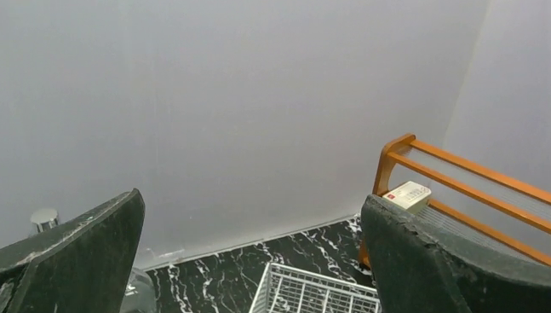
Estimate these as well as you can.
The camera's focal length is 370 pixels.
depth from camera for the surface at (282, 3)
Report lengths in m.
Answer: ~0.676 metres
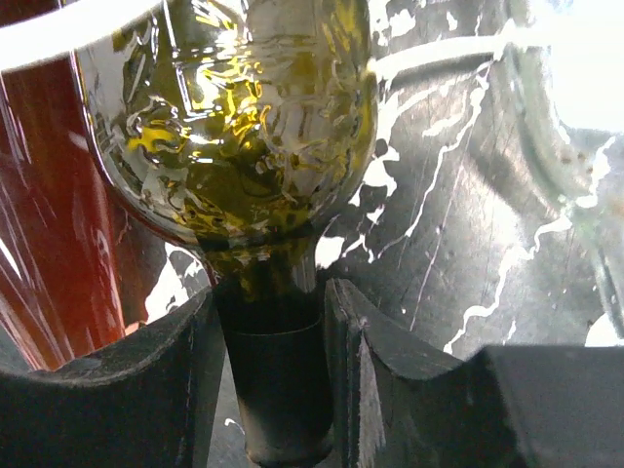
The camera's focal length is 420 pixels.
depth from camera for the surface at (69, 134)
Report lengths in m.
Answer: ~0.135 metres
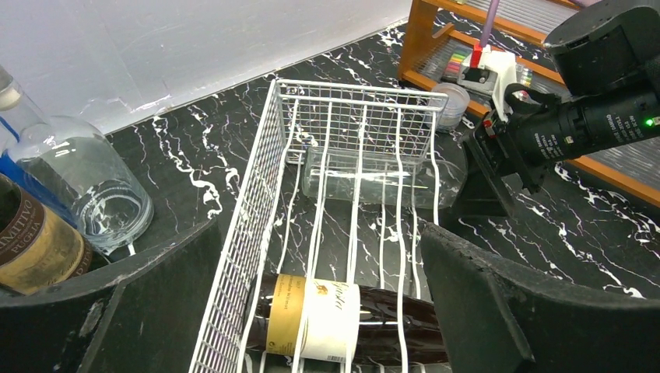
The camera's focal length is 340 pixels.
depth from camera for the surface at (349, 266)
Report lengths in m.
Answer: ~0.409 metres
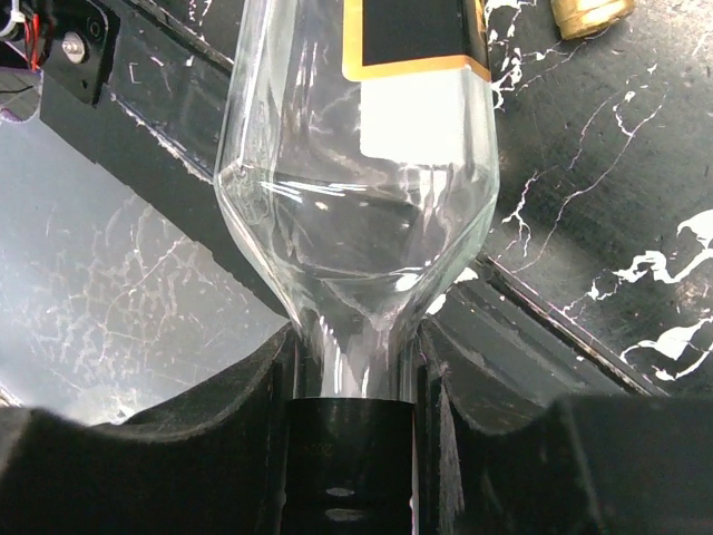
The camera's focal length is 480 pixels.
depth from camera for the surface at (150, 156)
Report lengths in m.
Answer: ~0.356 metres
